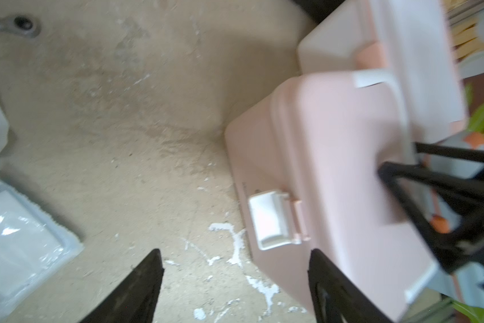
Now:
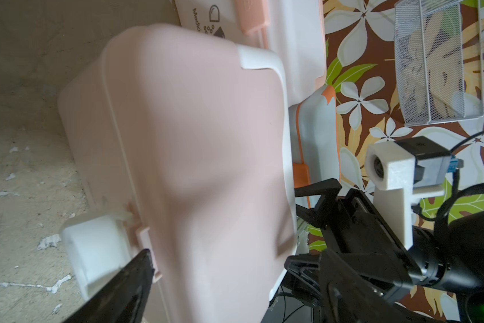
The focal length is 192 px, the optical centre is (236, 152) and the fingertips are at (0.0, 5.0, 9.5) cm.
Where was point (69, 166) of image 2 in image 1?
[230, 179]
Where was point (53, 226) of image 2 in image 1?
[217, 216]
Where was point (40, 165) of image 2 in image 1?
[218, 175]
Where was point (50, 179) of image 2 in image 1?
[221, 185]
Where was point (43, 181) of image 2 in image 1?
[218, 185]
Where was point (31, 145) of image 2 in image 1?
[216, 163]
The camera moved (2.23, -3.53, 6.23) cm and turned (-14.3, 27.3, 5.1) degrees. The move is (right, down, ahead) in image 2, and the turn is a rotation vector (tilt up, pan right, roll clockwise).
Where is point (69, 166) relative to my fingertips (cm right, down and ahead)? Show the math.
In image 1: (230, 179)
Lens distortion: small
With the camera's turn undone = (230, 179) rotated by (14.3, -27.3, -5.1) degrees = (130, 135)
Parallax in x = 130 - 69 = 61 px
Pixels from centre = 130 - 236 = -106 px
Depth = (focal length * move right - pixels from centre * move ahead) / parallax = (192 * 2.23 - (-106) * 6.23) / 61 = (428.16 - (-660.38)) / 61 = 1088.54 / 61 = 17.8 cm
Right of the camera = (x - centre x) * depth / focal length = (69 - 236) * 17.8 / 192 = -15.5 cm
Down from the camera = (y - centre y) * depth / focal length = (166 - 152) * 17.8 / 192 = 1.3 cm
Offset = (right, down, depth) - fingertips = (-15.5, 1.3, 17.8) - (0.0, 5.0, 9.5) = (-15.5, -3.7, 8.3) cm
Between the fingers? no
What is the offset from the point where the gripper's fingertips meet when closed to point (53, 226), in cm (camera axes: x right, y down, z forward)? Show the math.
In image 1: (217, 216)
Lens distortion: small
With the camera's turn undone = (217, 216) rotated by (14.3, -27.3, -5.1) degrees = (120, 177)
Parallax in x = 120 - 53 = 67 px
Pixels from centre = 120 - 236 = -116 px
Depth = (focal length * move right - pixels from centre * move ahead) / parallax = (192 * 2.23 - (-116) * 6.23) / 67 = (428.16 - (-722.68)) / 67 = 1150.84 / 67 = 17.2 cm
Right of the camera: about -16.5 cm
Down from the camera: about 6.3 cm
Offset = (right, down, depth) - fingertips = (-16.5, 6.3, 17.2) - (0.0, 5.0, 9.5) = (-16.5, 1.3, 7.7) cm
Between the fingers? no
